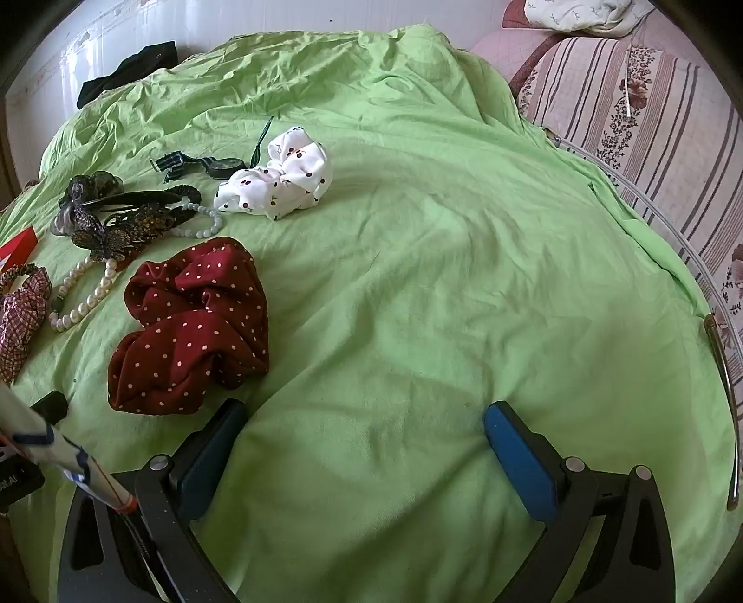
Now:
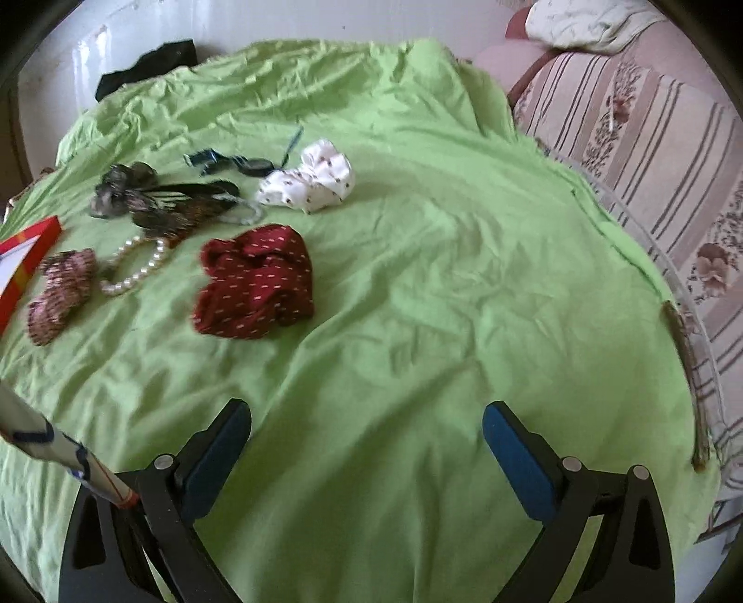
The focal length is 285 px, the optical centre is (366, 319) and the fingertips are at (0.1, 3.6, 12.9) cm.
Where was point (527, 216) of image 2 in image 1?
[546, 213]
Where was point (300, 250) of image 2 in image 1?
[247, 280]
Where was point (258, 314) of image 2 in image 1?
[182, 387]
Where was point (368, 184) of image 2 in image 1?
[353, 178]
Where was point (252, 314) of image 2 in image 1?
[174, 387]
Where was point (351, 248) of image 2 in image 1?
[327, 264]
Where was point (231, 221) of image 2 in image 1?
[185, 234]
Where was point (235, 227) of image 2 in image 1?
[187, 242]
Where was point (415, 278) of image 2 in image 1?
[412, 306]
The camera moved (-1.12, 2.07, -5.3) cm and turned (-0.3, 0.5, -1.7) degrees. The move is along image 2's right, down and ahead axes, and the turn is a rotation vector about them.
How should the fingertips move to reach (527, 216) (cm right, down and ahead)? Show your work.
Match in image 1: (546, 213)
Lens distortion: too large to triangulate
Depth by eye ~ 25.1 cm
Right of the camera ~ 16.9 cm
Down from the camera ~ -10.9 cm
From the fingertips = (right, down, depth) - fingertips = (16.9, -10.9, 25.1) - (0.1, 3.6, 12.9) = (16.8, -14.5, 12.2) cm
Between the fingers? no
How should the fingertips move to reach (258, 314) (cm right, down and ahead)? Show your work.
Match in image 1: (182, 387)
Lens distortion: too large to triangulate
Depth by eye ~ 13.5 cm
Right of the camera ~ -5.4 cm
Down from the camera ~ -0.2 cm
From the fingertips = (right, down, depth) - fingertips = (-5.4, -0.2, 13.5) - (0.1, 3.6, 12.9) = (-5.5, -3.8, 0.6) cm
Between the fingers? no
